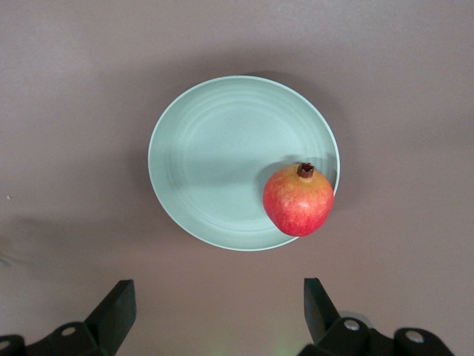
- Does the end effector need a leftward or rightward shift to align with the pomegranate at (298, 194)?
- Right
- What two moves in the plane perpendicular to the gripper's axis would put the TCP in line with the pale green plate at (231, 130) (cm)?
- 0.4cm to the right and 9.6cm up
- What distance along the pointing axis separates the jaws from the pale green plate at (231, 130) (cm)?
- 18.6cm
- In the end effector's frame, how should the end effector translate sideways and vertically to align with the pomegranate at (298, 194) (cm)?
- 7.3cm to the right and 2.9cm up
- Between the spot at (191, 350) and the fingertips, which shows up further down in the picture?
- The spot at (191, 350)
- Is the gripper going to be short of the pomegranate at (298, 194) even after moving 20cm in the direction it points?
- No
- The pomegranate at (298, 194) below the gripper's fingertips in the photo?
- No
